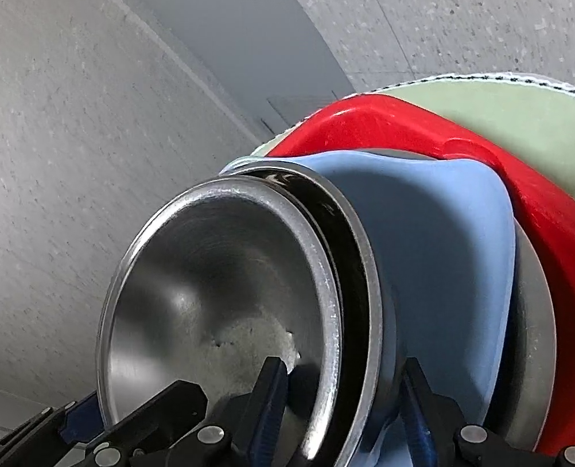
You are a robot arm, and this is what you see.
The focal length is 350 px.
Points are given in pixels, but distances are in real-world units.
Q1. What's the length of the vector from the spot at (394, 32) to the spot at (73, 280)? Use a full sentence.
A1. The straight-line distance between the spot at (394, 32) and the spot at (73, 280) is 1643 millimetres.

Q2. What's the z-distance of the spot at (73, 280) from the camera? Use a full sentence.
A2. The spot at (73, 280) sits 1490 millimetres from the camera.

Q3. What's the z-distance of the spot at (334, 21) from the camera? Use a full sentence.
A3. The spot at (334, 21) lies at roughly 827 millimetres from the camera.

Q4. How far does the camera sit from the spot at (523, 191)? Use a full sentence.
A4. Measured from the camera, the spot at (523, 191) is 111 millimetres away.

Q5. I want to know how far the spot at (473, 38) is from the camera. Use a full sentence.
A5. The estimated depth of the spot at (473, 38) from the camera is 616 millimetres.

Q6. Please compute the straight-line distance between the spot at (334, 21) and the spot at (171, 148). Use a full sentence.
A6. The straight-line distance between the spot at (334, 21) and the spot at (171, 148) is 1040 millimetres.

